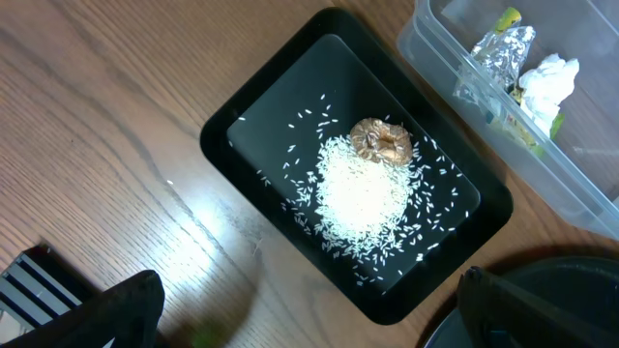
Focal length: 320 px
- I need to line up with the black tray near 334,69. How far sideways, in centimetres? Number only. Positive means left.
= -2.3
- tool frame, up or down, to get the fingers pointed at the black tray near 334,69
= up
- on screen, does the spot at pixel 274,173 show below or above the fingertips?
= above
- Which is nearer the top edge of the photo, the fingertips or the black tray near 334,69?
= the black tray near 334,69
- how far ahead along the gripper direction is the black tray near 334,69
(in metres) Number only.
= 0.265
